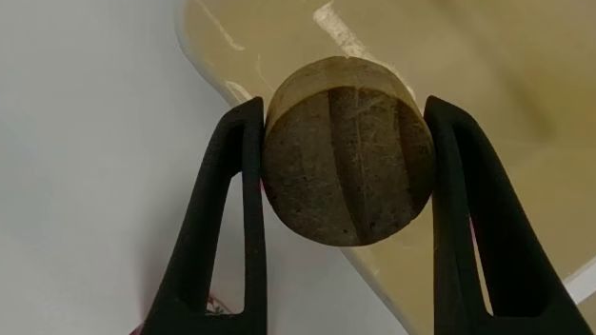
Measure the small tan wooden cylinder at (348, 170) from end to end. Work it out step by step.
True size ≈ 3.6 cm
Opposite edges: (348, 57), (348, 246)
Size in pixels = 246 − 57 = 189 px
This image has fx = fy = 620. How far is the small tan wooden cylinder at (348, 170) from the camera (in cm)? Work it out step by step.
Depth = focal length × true size / size in pixels = 620 × 3.6 / 189 = 11.8 cm
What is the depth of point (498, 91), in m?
0.26
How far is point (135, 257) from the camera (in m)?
0.26
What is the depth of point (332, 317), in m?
0.26
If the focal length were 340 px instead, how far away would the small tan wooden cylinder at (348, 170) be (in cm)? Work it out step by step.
Depth = focal length × true size / size in pixels = 340 × 3.6 / 189 = 6.5 cm
